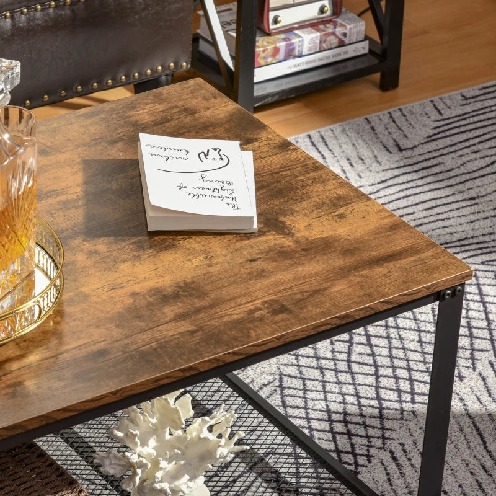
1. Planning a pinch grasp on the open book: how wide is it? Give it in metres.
0.14
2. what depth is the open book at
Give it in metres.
1.50
